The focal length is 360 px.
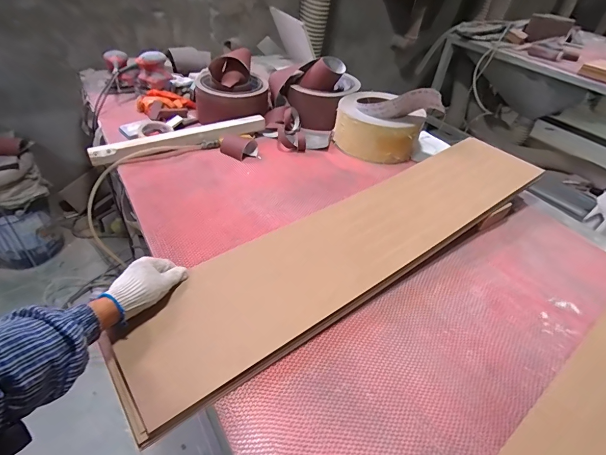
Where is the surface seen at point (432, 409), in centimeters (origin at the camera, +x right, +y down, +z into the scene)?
(18.9, 26.6, 53.8)

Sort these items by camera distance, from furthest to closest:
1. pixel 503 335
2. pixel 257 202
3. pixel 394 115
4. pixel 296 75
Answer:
pixel 296 75 → pixel 394 115 → pixel 257 202 → pixel 503 335

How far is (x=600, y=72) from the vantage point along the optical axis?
1924mm

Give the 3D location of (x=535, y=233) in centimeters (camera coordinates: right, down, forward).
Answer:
(53.7, 1.4, 86.6)

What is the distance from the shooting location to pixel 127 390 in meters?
0.481

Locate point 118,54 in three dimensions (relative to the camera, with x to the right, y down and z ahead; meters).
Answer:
(-0.644, -0.601, 1.221)

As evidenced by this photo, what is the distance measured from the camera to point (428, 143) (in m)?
1.193

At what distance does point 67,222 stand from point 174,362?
175.5cm

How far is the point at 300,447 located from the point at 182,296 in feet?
0.924

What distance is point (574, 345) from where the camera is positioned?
0.641 m

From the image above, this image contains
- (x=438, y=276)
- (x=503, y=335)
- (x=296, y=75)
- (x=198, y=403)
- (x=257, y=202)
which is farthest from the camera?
(x=296, y=75)

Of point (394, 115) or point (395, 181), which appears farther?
point (394, 115)

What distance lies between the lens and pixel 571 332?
664 millimetres

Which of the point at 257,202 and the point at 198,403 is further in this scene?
the point at 257,202

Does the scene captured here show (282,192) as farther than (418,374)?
Yes

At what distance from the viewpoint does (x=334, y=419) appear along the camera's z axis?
51.0 centimetres

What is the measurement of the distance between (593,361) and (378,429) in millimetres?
339

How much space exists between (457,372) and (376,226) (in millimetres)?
298

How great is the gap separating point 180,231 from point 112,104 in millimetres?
758

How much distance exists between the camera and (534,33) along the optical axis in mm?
2310

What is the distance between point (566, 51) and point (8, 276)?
307.7 centimetres

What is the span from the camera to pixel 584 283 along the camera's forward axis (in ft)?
2.471

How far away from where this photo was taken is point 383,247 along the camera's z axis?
70.8 cm
